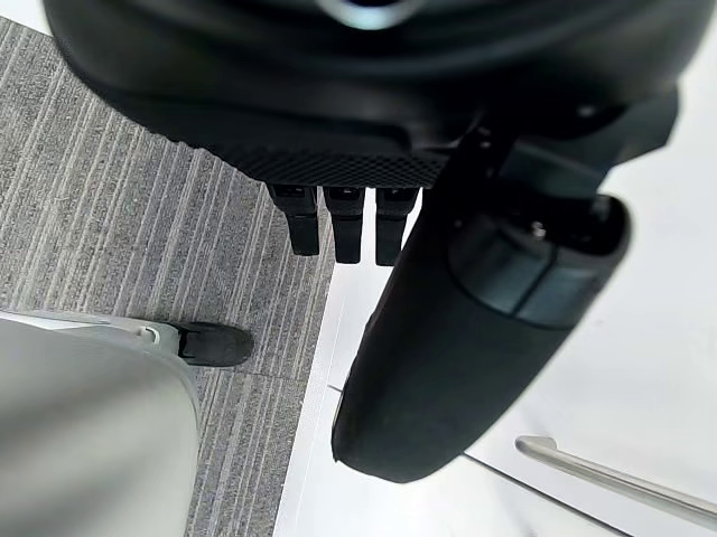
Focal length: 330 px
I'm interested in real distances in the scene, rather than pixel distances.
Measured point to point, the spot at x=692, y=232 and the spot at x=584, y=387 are ten centimetres apart.
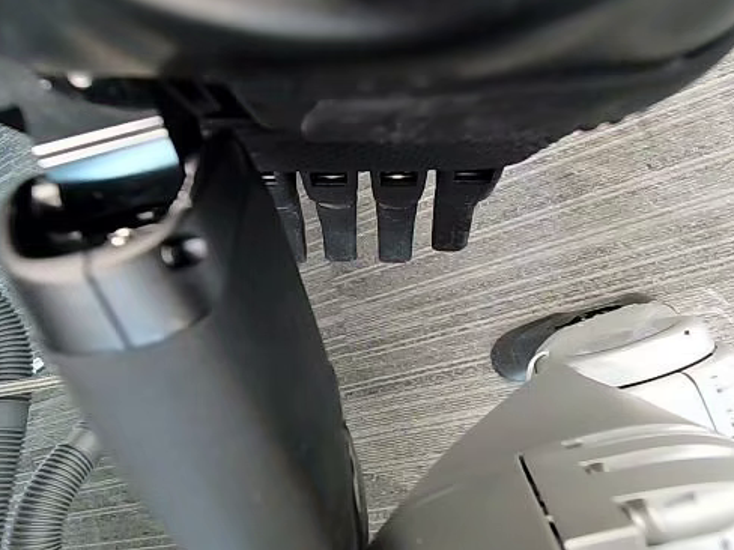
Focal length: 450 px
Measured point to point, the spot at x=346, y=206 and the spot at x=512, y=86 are ten centimetres apart.
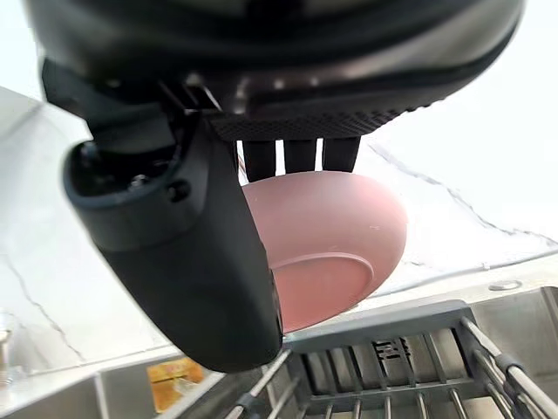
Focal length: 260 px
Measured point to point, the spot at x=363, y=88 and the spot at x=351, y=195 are seven centimetres apart.
